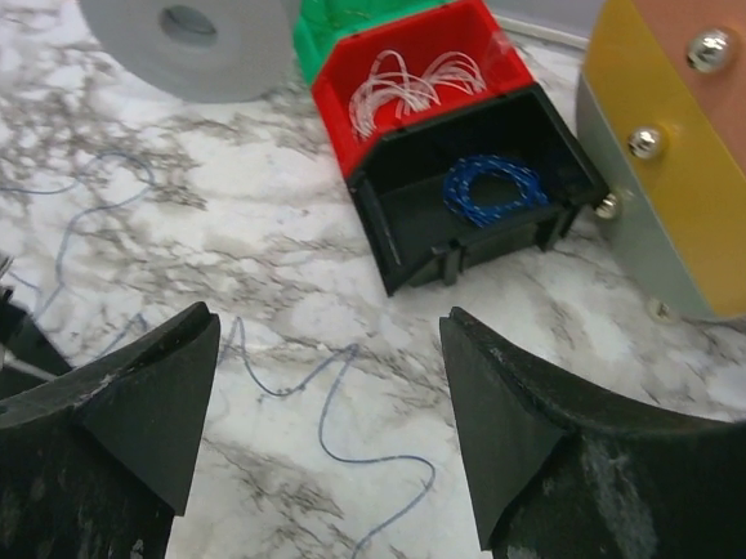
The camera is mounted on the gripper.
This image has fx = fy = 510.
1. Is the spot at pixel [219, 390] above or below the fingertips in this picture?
Below.
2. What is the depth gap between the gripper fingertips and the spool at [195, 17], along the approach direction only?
407 millimetres.
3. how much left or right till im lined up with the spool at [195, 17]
139 millimetres left.
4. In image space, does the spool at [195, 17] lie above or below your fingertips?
Above.
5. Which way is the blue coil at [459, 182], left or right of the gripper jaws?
Right.
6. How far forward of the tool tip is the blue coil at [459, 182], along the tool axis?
274 millimetres.
